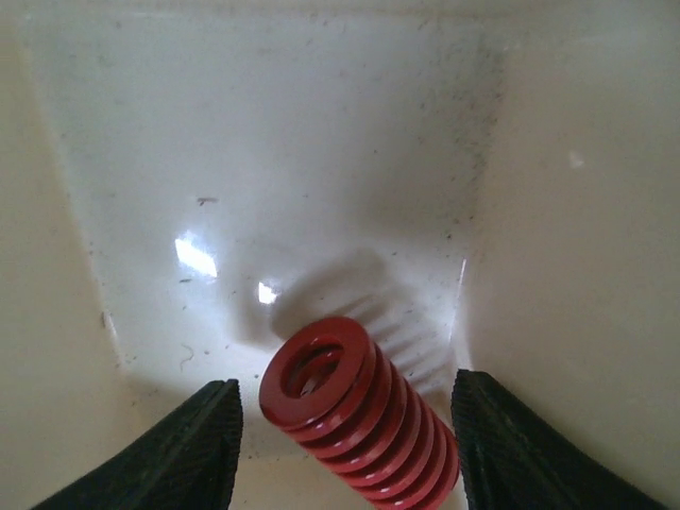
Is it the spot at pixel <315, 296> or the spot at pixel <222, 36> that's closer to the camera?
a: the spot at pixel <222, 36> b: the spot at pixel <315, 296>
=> a
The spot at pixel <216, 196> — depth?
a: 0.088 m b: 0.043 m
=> a
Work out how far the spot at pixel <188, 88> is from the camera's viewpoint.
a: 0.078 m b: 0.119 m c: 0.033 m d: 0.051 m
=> a
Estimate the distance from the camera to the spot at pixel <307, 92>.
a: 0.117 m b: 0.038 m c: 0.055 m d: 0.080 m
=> d
